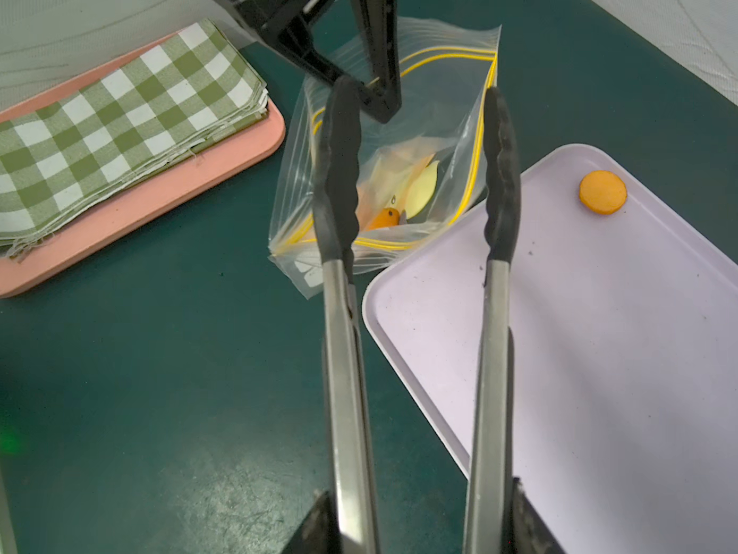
Question: Of right or left, which half of the picture lacks the round orange cookie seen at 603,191?
Answer: left

Question: To tow the pink tray seen at 1,277 toward the nearer side edge of the picture, do you pull it right?
Answer: no

